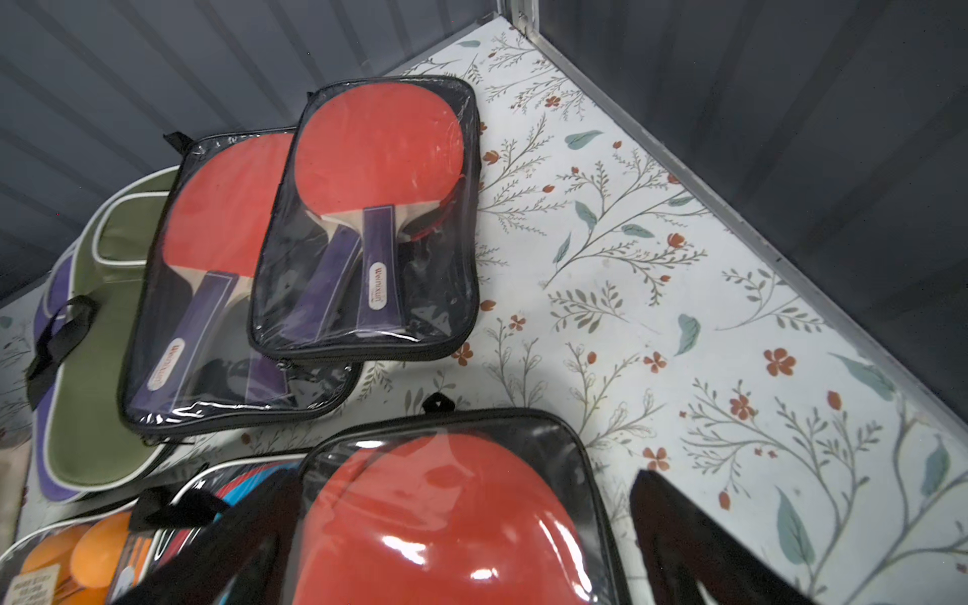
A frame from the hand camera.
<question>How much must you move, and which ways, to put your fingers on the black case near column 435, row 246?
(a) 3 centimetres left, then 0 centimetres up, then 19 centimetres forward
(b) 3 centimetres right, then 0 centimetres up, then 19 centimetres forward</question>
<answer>(a) 3 centimetres left, then 0 centimetres up, then 19 centimetres forward</answer>
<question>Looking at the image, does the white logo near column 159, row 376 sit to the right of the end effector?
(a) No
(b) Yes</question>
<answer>(a) No</answer>
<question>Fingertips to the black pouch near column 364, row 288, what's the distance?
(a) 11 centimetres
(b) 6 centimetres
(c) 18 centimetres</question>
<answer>(c) 18 centimetres</answer>
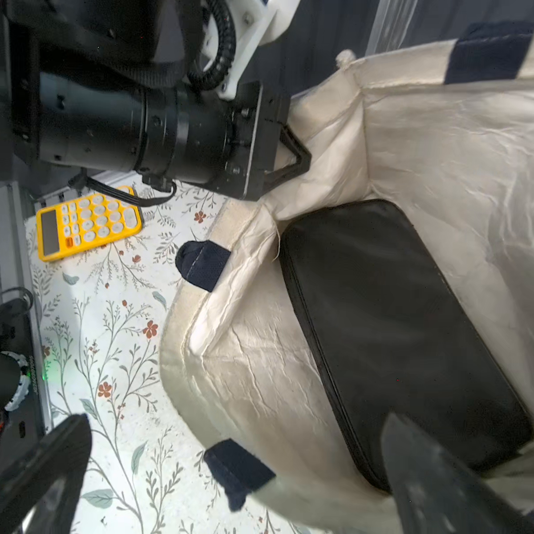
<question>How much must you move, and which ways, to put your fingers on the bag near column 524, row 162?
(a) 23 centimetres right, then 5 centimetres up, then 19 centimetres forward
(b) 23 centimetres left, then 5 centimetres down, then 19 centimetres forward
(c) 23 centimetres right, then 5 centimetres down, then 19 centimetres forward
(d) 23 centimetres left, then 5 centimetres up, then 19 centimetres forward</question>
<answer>(a) 23 centimetres right, then 5 centimetres up, then 19 centimetres forward</answer>
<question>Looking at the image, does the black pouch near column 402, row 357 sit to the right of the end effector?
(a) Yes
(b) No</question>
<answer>(a) Yes</answer>
